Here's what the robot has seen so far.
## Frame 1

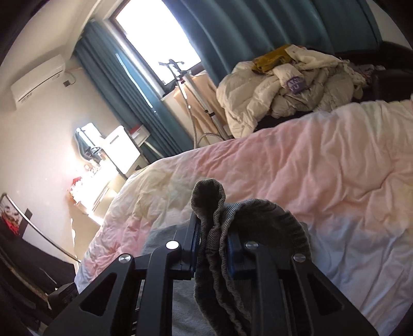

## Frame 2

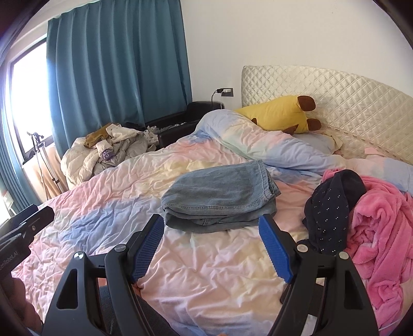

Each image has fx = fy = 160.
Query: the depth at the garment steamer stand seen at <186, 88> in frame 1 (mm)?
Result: 1127
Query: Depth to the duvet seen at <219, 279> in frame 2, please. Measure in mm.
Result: 290
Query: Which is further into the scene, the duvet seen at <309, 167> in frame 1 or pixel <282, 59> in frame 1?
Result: pixel <282, 59> in frame 1
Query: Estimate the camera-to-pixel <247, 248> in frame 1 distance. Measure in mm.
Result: 77
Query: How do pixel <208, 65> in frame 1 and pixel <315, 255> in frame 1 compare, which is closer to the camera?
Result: pixel <315, 255> in frame 1
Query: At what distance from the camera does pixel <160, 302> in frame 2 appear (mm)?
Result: 249
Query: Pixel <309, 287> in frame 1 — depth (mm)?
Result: 45
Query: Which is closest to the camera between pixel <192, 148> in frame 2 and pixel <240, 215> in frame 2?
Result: pixel <240, 215> in frame 2
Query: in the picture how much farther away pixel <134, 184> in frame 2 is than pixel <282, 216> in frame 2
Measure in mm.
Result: 241
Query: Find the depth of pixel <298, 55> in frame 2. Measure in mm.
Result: 668
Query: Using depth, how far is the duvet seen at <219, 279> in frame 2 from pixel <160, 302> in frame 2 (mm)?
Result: 144
